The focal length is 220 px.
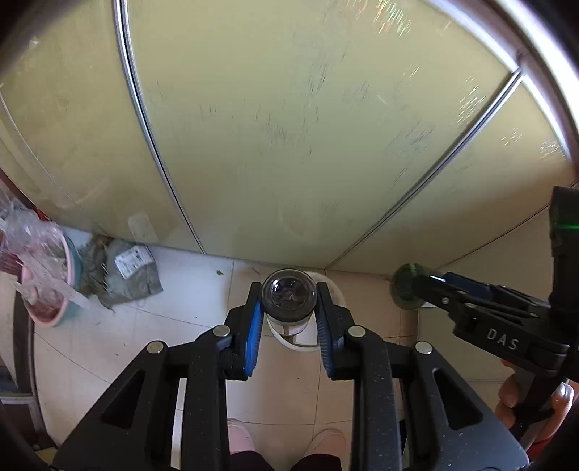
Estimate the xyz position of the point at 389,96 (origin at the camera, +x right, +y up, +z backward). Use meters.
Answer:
(0.084, 0.116, -0.150)

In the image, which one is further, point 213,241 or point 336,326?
point 213,241

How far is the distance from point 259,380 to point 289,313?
55.5 cm

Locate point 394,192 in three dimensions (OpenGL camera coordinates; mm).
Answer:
(140, 56, -273)

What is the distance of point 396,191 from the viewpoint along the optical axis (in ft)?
0.891

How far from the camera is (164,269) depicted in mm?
582

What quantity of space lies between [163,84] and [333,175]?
0.211 meters

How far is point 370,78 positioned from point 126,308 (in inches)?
29.63

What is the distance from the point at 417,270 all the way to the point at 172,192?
1.099 feet

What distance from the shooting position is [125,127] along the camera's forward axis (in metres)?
0.182

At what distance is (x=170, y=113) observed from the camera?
6.89 inches

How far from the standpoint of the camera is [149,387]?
0.145 ft

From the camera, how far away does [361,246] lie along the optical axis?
1.485 feet

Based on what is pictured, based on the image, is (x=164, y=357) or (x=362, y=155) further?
(x=362, y=155)

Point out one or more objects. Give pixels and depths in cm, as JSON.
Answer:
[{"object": "small dark bottle", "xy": [288, 298], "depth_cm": 10.1}]

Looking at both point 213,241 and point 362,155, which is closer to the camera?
point 362,155

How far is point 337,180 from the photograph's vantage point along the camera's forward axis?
0.264m

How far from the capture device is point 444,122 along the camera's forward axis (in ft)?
0.516
